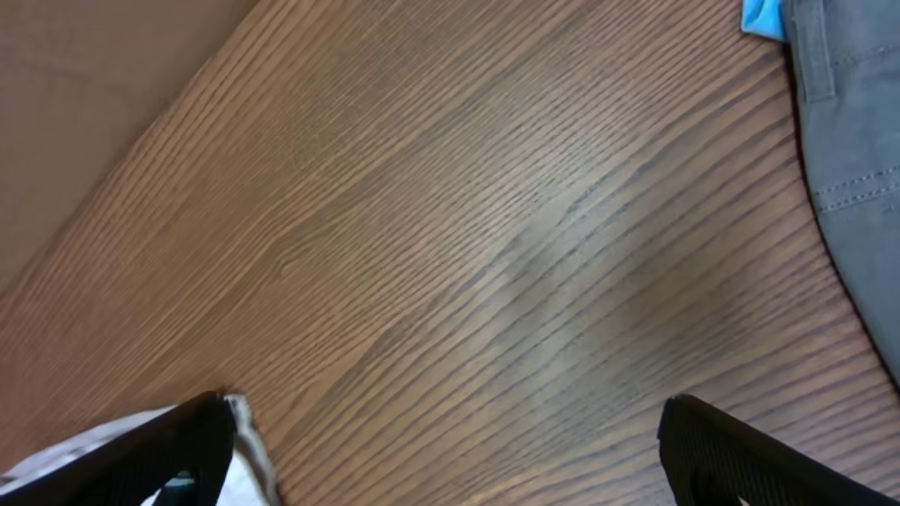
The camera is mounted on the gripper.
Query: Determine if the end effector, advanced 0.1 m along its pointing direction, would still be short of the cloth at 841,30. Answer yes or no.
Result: Yes
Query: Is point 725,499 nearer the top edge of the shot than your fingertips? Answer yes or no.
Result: No
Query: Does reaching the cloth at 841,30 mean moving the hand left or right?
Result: Right
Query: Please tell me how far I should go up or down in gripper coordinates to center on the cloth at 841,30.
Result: 0.077 m up
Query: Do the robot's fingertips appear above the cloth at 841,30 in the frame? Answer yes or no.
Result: No
